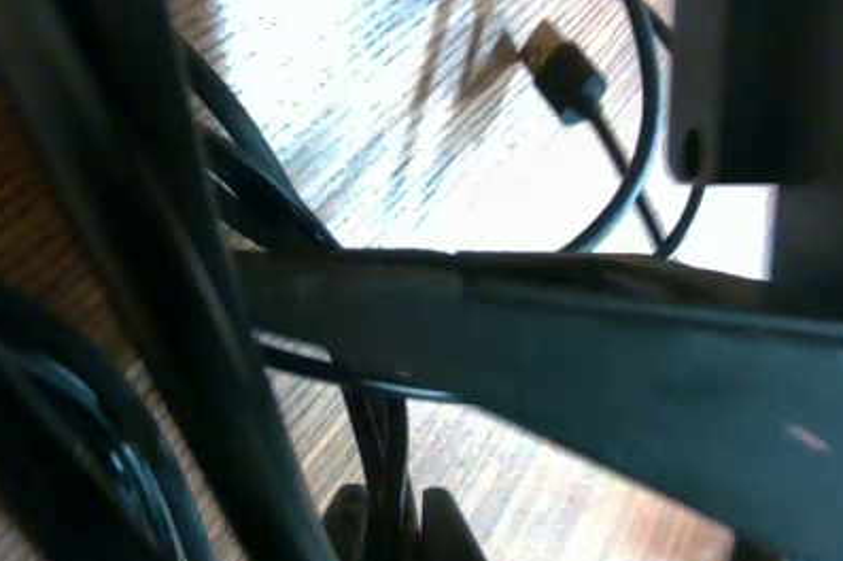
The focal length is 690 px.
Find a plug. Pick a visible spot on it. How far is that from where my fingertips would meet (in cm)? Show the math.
Where the fingertips would meet: pixel (389, 524), depth: about 9.5 cm
Plug: pixel (568, 77), depth: about 18.7 cm
Ahead = object depth - fingertip depth = 18.7 - 9.5 = 9.2 cm
Right of the fingertips: about 4.8 cm
Down from the fingertips: about -8.9 cm
Distance = sqrt(ahead^2 + right^2 + down^2) = sqrt(9.2^2 + 4.8^2 + (-8.9)^2) = 13.7 cm
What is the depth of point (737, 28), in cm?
8.9
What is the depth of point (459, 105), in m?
0.167
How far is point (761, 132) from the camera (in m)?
0.091
